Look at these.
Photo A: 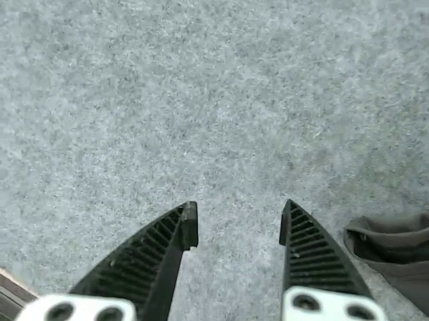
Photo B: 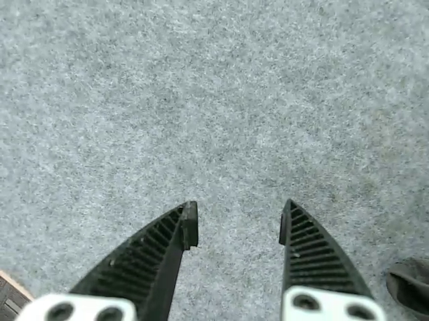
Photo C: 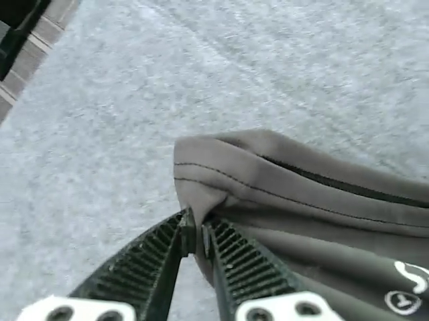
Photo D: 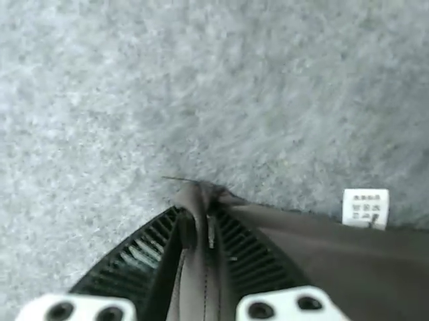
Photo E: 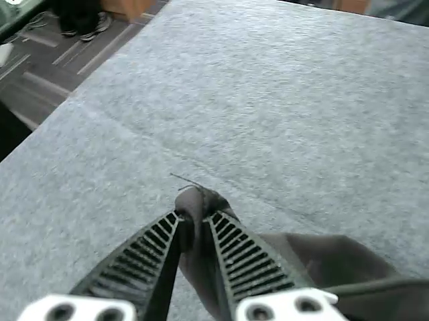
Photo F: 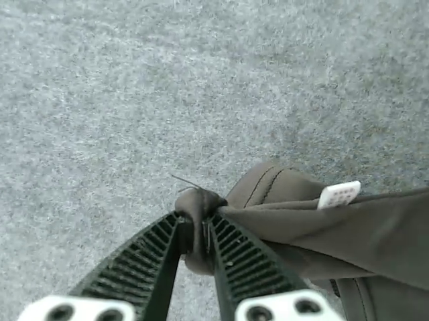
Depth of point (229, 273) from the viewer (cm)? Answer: about 8.9 centimeters
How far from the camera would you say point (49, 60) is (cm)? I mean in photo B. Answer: about 20.4 centimeters
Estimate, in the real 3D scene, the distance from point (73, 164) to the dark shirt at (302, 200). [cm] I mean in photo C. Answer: about 18.4 centimeters
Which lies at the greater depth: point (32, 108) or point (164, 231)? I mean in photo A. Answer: point (32, 108)
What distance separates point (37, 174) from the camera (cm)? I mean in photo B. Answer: about 21.1 centimeters
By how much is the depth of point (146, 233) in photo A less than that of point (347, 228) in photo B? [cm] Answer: 7.3 centimeters
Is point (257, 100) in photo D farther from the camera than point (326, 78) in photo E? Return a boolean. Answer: false
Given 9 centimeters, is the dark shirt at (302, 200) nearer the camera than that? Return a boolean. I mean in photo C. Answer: false
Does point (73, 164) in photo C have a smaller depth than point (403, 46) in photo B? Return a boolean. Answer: false
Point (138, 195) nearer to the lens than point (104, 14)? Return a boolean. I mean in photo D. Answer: false
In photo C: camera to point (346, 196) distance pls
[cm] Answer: about 17.5 centimeters
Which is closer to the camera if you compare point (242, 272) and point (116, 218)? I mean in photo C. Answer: point (242, 272)
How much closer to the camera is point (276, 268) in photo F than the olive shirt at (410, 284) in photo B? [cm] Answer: 8.5 centimeters
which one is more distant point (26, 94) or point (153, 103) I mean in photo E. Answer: point (26, 94)
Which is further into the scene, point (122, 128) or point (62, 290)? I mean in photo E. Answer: point (122, 128)
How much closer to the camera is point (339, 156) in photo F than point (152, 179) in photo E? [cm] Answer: 14.2 centimeters
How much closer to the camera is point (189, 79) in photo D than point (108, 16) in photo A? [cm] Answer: 8.5 centimeters
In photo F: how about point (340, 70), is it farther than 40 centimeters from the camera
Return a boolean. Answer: false
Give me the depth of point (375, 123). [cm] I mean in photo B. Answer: about 17.3 centimeters
